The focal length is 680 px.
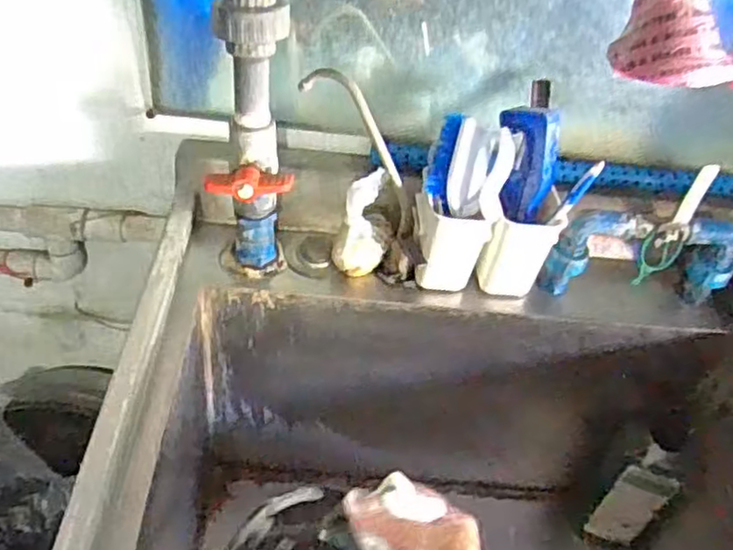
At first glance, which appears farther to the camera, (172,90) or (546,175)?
(172,90)

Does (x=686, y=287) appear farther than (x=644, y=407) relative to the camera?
No

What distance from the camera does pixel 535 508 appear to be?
1.081 m

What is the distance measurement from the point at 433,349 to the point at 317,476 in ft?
0.909

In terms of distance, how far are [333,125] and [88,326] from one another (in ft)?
1.904

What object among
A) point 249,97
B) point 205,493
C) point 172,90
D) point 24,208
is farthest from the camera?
point 205,493

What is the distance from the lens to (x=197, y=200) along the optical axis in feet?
2.640

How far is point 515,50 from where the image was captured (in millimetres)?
738

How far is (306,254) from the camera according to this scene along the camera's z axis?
0.786m

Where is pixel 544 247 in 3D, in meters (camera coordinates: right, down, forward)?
(0.190, -0.032, 0.740)

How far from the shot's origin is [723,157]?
877 millimetres

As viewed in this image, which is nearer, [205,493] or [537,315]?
[537,315]

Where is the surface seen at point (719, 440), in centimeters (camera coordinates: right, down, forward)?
(42.9, 19.8, 86.7)

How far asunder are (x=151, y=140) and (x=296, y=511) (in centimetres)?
50.3

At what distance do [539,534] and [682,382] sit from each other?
13.54 inches

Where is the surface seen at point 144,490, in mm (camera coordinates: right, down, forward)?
(-184, 176, 575)

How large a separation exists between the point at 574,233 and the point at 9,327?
0.925m

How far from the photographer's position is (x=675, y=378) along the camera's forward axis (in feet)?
2.980

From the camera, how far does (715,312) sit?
0.828m

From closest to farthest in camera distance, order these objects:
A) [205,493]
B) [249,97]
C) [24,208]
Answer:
[249,97]
[24,208]
[205,493]

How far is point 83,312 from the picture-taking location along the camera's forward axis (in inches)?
42.76

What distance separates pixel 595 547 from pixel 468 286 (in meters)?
0.501

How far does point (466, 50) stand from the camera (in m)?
0.739
